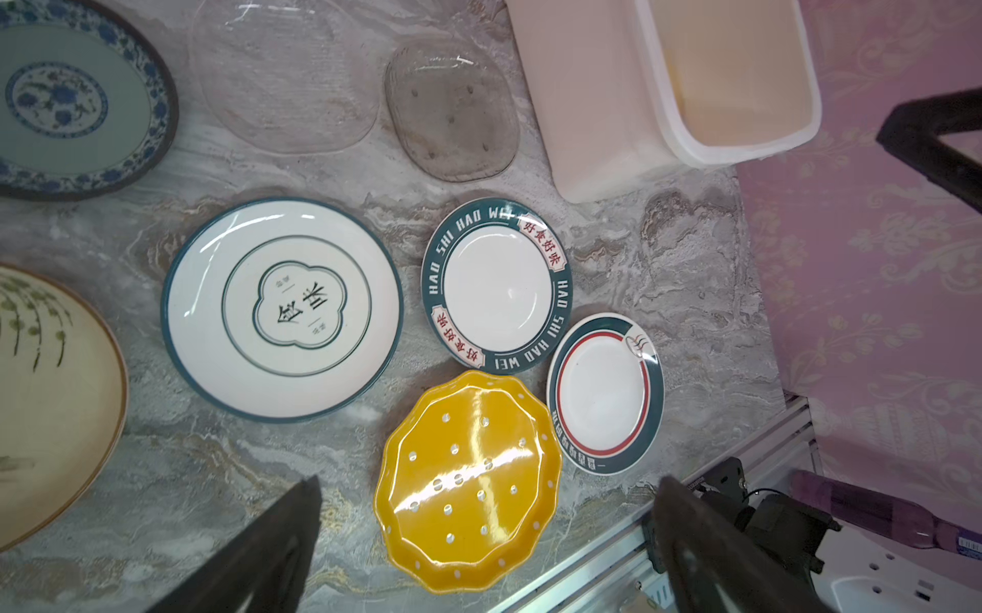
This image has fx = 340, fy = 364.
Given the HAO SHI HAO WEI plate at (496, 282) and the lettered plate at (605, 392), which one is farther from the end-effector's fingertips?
The lettered plate.

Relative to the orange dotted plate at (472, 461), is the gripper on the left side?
No.

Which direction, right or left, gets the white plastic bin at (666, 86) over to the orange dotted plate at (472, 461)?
Left.

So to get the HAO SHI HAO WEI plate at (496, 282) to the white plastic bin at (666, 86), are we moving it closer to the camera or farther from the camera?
Closer.

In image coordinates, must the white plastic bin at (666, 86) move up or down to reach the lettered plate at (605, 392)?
Down.

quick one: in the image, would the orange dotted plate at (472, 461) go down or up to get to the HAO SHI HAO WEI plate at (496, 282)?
Up.

